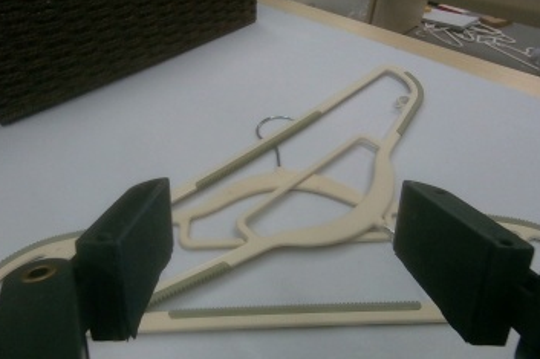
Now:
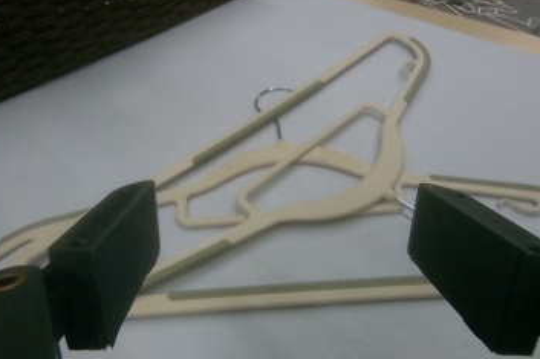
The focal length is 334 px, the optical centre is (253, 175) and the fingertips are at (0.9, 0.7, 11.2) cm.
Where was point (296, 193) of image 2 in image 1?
[292, 219]
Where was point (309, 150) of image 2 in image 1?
[306, 178]
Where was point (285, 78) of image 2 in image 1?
[285, 108]
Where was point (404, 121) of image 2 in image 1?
[397, 153]
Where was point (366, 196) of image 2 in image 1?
[358, 224]
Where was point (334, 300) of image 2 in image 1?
[324, 322]
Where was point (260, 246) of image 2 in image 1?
[257, 269]
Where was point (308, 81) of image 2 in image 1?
[307, 111]
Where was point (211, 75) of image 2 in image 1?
[216, 102]
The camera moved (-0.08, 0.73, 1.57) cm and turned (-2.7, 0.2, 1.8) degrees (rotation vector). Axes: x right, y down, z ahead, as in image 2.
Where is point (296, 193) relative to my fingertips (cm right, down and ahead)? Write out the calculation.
Match in image 1: (292, 219)
Lens distortion: small
With the camera's turn undone = (292, 219) rotated by (2.7, -0.2, -1.8) degrees = (292, 202)
Disparity in y = 202 - 193 = 9 px, too small to triangulate
Estimated depth ≈ 23.5 cm
Right of the camera = (x - centre x) * depth / focal length = (296 - 253) * 23.5 / 334 = 3.0 cm
Down from the camera = (y - centre y) * depth / focal length = (193 - 175) * 23.5 / 334 = 1.3 cm
Offset = (right, down, depth) - fingertips = (3.0, 1.3, 23.5) - (0.9, 0.7, 11.2) = (2.1, 0.6, 12.3) cm
Is that point where the fingertips would close? no
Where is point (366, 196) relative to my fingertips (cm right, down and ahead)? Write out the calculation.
Match in image 1: (358, 224)
Lens distortion: small
With the camera's turn undone = (358, 224) rotated by (2.7, -0.2, -1.8) degrees = (357, 205)
Disparity in x = 357 - 366 = -9 px, too small to triangulate
Estimated depth ≈ 22.9 cm
Right of the camera = (x - centre x) * depth / focal length = (366 - 253) * 22.9 / 334 = 7.7 cm
Down from the camera = (y - centre y) * depth / focal length = (196 - 175) * 22.9 / 334 = 1.4 cm
Offset = (right, down, depth) - fingertips = (7.7, 1.4, 22.9) - (0.9, 0.7, 11.2) = (6.8, 0.7, 11.7) cm
Is that point where the fingertips would close? no
